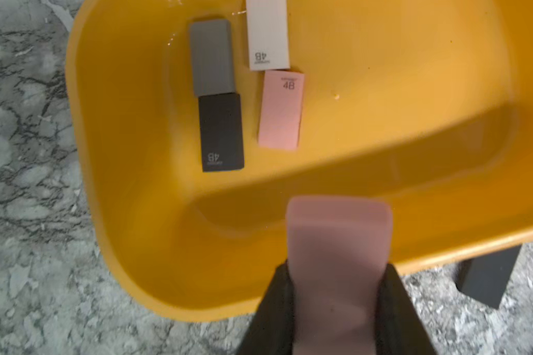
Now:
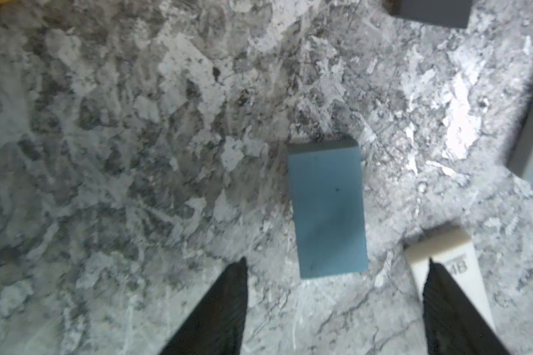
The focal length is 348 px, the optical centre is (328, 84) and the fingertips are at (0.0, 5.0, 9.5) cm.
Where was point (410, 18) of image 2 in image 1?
[464, 293]
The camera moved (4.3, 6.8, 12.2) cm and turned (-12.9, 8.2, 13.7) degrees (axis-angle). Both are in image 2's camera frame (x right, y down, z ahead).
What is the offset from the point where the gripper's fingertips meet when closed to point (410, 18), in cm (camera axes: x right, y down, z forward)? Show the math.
Same point in image 1: (464, 293)
Lens distortion: small, but non-square pixels can throw off triangulation
Depth by eye ≈ 11.1 cm
Right of the camera = (x − centre x) × depth ÷ focal length = (410 − 328) × 11.1 ÷ 348 = 2.6 cm
Down from the camera = (y − centre y) × depth ÷ focal length = (18 − 84) × 11.1 ÷ 348 = -2.1 cm
Offset = (right, down, depth) − fingertips = (2.6, -2.1, 11.1) − (0.0, 5.0, 9.5) = (2.6, -7.1, 1.6) cm
Is that point where the fingertips would close? no
